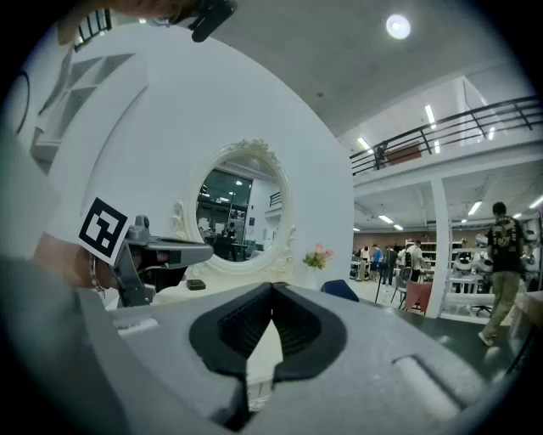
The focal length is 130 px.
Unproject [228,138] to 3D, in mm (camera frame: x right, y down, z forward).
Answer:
(-226, -410, 585)

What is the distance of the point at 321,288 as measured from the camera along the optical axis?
842 mm

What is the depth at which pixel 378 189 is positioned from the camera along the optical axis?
244.8cm

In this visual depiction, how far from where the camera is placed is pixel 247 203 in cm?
66.5

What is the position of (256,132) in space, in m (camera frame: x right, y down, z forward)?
(-0.091, -0.498, 0.669)

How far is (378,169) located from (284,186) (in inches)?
131.69

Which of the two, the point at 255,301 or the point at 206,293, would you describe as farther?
the point at 206,293

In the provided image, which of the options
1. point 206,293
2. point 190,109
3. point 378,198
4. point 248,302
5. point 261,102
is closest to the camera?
point 248,302

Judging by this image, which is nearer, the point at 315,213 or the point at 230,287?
the point at 230,287

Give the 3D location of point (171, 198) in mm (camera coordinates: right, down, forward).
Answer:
(-421, -81, 453)

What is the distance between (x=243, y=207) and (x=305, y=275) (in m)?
0.53

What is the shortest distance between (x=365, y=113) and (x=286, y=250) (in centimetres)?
496.8

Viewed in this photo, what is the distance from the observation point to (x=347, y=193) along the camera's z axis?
109.9 centimetres

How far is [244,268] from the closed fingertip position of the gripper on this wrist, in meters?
0.52

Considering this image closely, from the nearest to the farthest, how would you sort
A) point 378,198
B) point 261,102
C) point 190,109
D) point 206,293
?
point 206,293
point 190,109
point 261,102
point 378,198

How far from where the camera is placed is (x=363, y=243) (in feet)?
17.59

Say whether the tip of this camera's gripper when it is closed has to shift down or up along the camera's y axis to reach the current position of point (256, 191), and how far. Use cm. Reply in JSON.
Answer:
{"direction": "up", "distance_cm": 19.6}

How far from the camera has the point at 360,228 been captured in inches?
206.95

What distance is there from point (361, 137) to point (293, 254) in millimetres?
5200

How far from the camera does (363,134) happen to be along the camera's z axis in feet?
11.30

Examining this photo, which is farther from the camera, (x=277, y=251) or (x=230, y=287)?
(x=277, y=251)

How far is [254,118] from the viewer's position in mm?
669

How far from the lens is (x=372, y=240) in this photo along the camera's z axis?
515.8 centimetres

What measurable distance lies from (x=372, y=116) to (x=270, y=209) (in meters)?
4.92

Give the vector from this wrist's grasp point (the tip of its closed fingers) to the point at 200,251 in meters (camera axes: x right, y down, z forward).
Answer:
(-0.097, -0.003, 0.063)

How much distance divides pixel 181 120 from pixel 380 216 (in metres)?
5.91

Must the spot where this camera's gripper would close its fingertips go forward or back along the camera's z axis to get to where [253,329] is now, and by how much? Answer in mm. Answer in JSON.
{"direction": "back", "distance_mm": 31}
